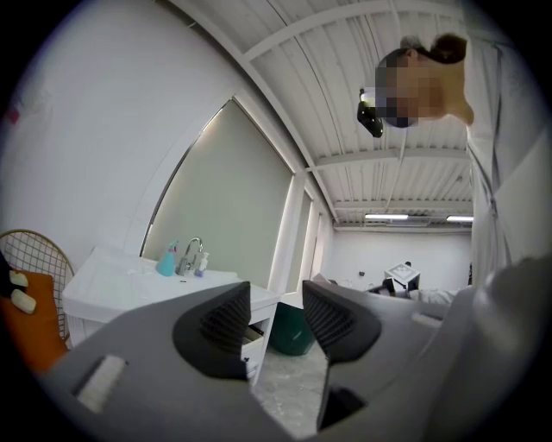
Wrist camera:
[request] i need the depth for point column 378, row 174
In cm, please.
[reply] I'd estimate 219.0 cm.
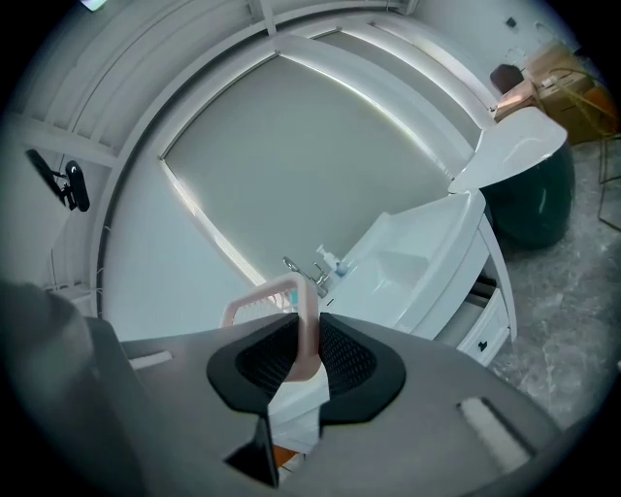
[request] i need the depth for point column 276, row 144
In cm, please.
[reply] I'd estimate 84.8 cm.
